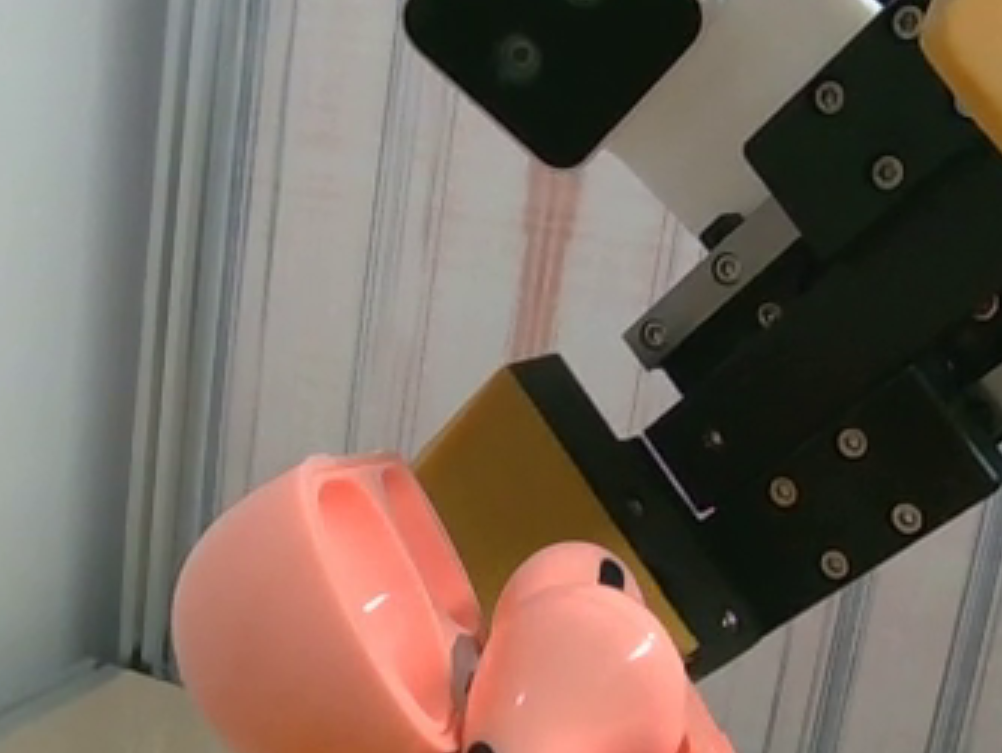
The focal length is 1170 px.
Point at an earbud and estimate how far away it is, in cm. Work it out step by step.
Location: (577, 697)
Edges: (475, 676), (685, 676)
Size in pixels = 685 - 475 = 210 px
True size ≈ 1.4 cm
Distance = focal length × true size / size in pixels = 1170 × 1.4 / 210 = 7.8 cm
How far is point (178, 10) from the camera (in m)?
0.76
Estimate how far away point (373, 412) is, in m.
0.79
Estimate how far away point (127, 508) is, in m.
0.84
